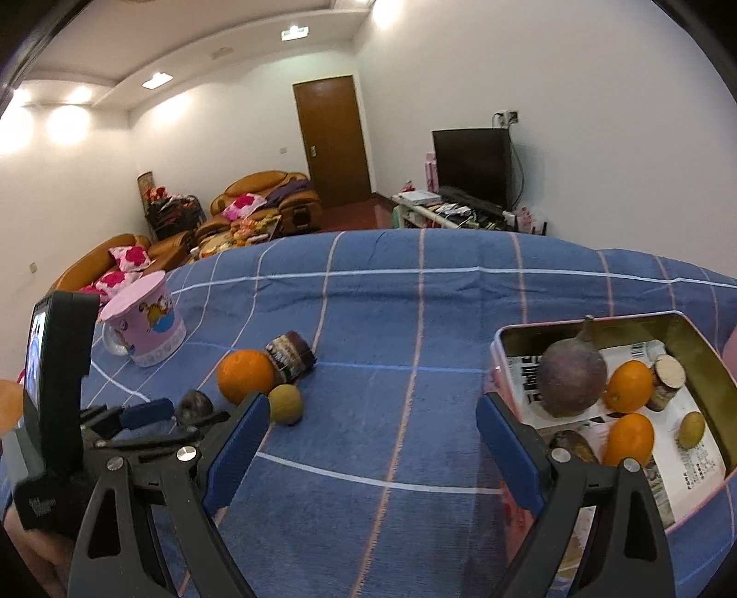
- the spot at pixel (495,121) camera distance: 118.8 cm
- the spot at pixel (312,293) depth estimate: 27.1 cm
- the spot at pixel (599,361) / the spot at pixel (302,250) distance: 28.4 cm
